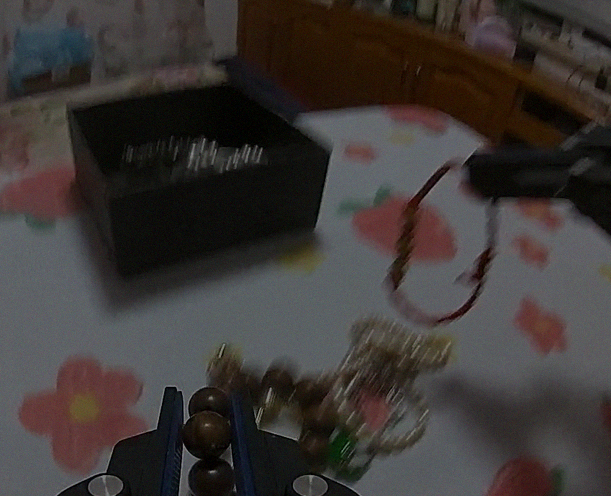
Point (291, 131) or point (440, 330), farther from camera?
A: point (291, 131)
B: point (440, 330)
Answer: A: point (291, 131)
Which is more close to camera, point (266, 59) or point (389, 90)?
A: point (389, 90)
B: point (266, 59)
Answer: A: point (389, 90)
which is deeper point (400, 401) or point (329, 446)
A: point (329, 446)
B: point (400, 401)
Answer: B: point (400, 401)
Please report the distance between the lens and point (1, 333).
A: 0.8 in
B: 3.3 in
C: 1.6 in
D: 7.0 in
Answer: D: 7.0 in
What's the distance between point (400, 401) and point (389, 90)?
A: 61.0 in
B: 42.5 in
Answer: A: 61.0 in
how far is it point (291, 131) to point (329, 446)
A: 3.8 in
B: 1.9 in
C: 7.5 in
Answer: C: 7.5 in
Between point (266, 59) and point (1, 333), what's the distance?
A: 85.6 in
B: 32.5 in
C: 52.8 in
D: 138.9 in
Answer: A: 85.6 in
